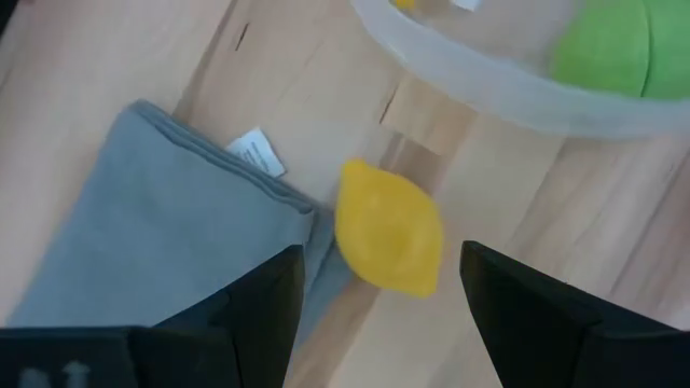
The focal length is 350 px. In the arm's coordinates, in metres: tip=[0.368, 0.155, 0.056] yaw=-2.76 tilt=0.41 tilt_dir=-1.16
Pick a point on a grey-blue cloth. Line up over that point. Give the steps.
Grey-blue cloth: pixel (183, 217)
Spot straight below the gripper: (376, 251)
Gap right in the picture ≈ -0.086 m
Gap up in the picture ≈ 0.013 m
Picture right, in the arm's axes = (cos(yaw), sin(yaw)) = (cos(-2.76), sin(-2.76)) = (-0.928, -0.372)
Picture up, in the arm's axes = (-sin(yaw), cos(yaw)) = (0.372, -0.928)
Move = gap right * picture right + gap up * picture up = -0.086 * (-0.928, -0.372) + 0.013 * (0.372, -0.928) = (0.085, 0.020) m
Goal = tip + move = (0.368, 0.155) + (0.085, 0.020) = (0.453, 0.175) m
Distance to move = sqrt(0.085^2 + 0.020^2) = 0.087 m
Lined up before moving (within 0.02 m)? 0.087 >= 0.02, so no
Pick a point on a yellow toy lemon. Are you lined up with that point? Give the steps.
Yellow toy lemon: pixel (389, 227)
Spot straight below the gripper: (376, 251)
Gap right in the picture ≈ 0.005 m
Gap up in the picture ≈ 0.009 m
Picture right, in the arm's axes = (cos(yaw), sin(yaw)) = (cos(-2.76), sin(-2.76)) = (-0.928, -0.372)
Picture up, in the arm's axes = (-sin(yaw), cos(yaw)) = (0.372, -0.928)
Move = gap right * picture right + gap up * picture up = 0.005 * (-0.928, -0.372) + 0.009 * (0.372, -0.928) = (-0.001, -0.010) m
Goal = tip + move = (0.368, 0.155) + (-0.001, -0.010) = (0.367, 0.145) m
Distance to move = sqrt((-0.001)^2 + (-0.010)^2) = 0.010 m
Lined up (within 0.02 m)? 0.010 < 0.02, so yes
